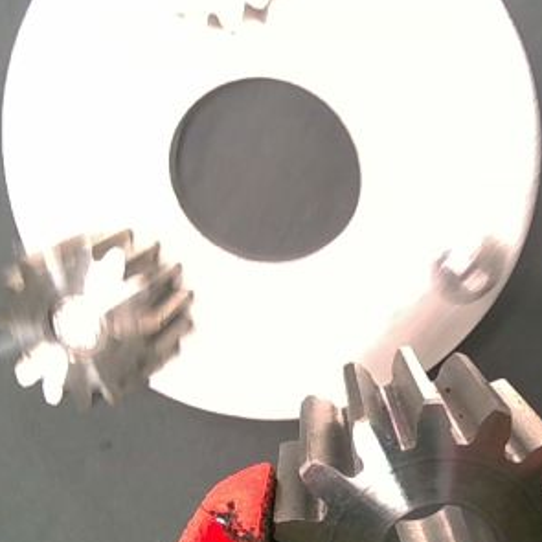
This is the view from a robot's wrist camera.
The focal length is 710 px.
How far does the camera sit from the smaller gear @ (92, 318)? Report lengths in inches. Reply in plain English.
Seen from the camera, the smaller gear @ (92, 318) lies at a depth of 6.5 in.
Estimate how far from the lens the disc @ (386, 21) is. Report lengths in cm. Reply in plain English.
The camera is separated from the disc @ (386, 21) by 17.4 cm.
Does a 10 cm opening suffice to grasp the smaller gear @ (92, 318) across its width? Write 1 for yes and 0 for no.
1
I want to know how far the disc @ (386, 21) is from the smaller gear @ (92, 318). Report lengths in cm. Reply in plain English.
The straight-line distance between the disc @ (386, 21) and the smaller gear @ (92, 318) is 10.1 cm.
